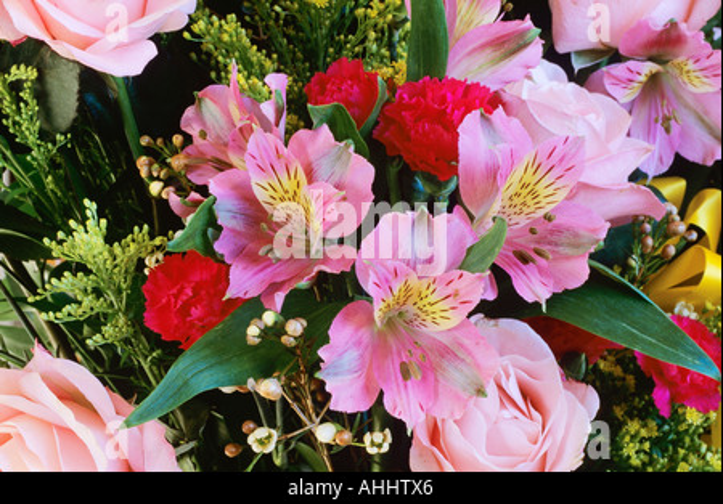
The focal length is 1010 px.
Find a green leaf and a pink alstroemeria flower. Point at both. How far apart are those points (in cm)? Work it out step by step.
Green leaf: pixel (233, 355), depth ~ 32.5 cm
Pink alstroemeria flower: pixel (410, 325), depth ~ 32.5 cm
Offset in the image plane ~ 5.8 cm
Depth offset = 32.5 - 32.5 = 0.0 cm
Total distance = sqrt(offset in the image plane**2 + depth offset**2) = sqrt(5.8**2 + 0.0**2) = 5.8 cm
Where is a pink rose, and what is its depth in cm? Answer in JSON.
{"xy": [513, 414], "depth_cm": 34.9}
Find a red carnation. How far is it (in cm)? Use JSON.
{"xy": [429, 122], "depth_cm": 30.8}
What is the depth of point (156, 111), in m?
0.372
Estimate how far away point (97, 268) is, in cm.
33.6
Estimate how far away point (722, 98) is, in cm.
40.9
